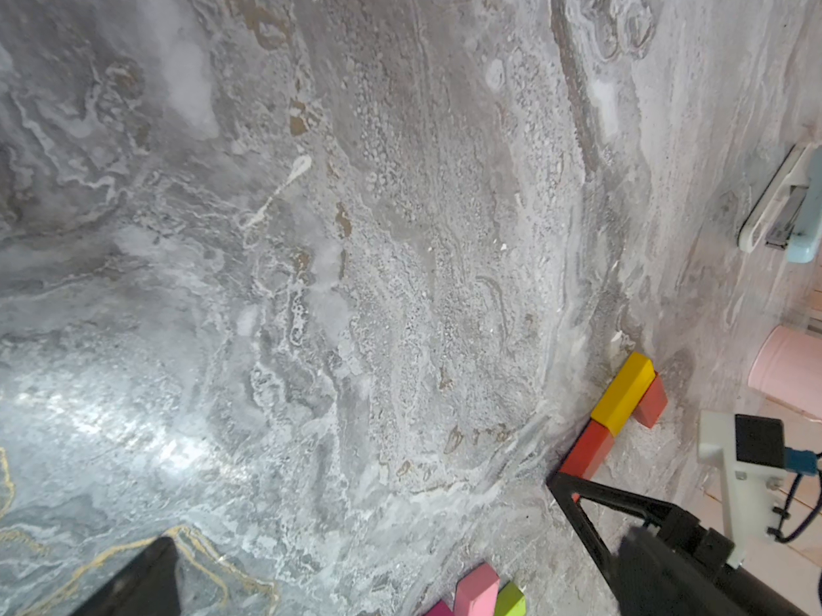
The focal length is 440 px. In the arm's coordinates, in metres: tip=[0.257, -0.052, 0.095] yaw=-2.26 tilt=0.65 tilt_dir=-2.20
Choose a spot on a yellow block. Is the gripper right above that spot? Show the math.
Yellow block: at (636, 376)
Where the gripper would land: (259, 371)
Gap right in the image ~ 0.267 m
Gap up in the image ~ -0.101 m
Image right, in the arm's axes = (cos(yaw), sin(yaw)) = (cos(-2.26), sin(-2.26)) = (-0.636, -0.772)
Image up, in the arm's axes = (-sin(yaw), cos(yaw)) = (0.772, -0.636)
Move = gap right * image right + gap up * image up = 0.267 * (-0.636, -0.772) + (-0.101) * (0.772, -0.636) = (-0.248, -0.142) m
New position = tip + move = (0.257, -0.052) + (-0.248, -0.142) = (0.009, -0.194) m
Distance to move = sqrt((-0.248)**2 + (-0.142)**2) = 0.286 m
Lined up (within 0.02 m)? 0.286 >= 0.02, so no
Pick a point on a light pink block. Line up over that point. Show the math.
Light pink block: at (478, 587)
Where the gripper would land: (259, 371)
Gap right in the image ~ 0.120 m
Gap up in the image ~ -0.204 m
Image right, in the arm's axes = (cos(yaw), sin(yaw)) = (cos(-2.26), sin(-2.26)) = (-0.636, -0.772)
Image up, in the arm's axes = (-sin(yaw), cos(yaw)) = (0.772, -0.636)
Move = gap right * image right + gap up * image up = 0.120 * (-0.636, -0.772) + (-0.204) * (0.772, -0.636) = (-0.234, 0.037) m
New position = tip + move = (0.257, -0.052) + (-0.234, 0.037) = (0.023, -0.015) m
Distance to move = sqrt((-0.234)**2 + 0.037**2) = 0.237 m
Lined up before moving (within 0.02 m)? 0.237 >= 0.02, so no
